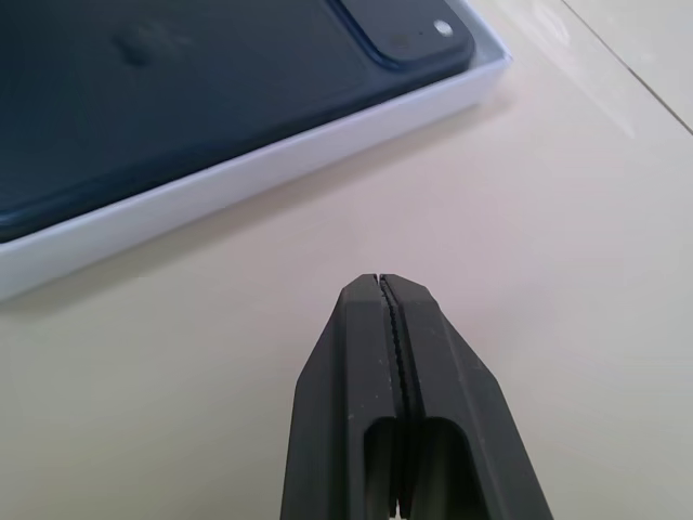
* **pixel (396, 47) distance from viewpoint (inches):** 6
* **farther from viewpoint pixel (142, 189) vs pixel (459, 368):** pixel (142, 189)
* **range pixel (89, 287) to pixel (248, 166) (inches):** 2
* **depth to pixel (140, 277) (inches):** 4
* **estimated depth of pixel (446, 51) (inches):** 6
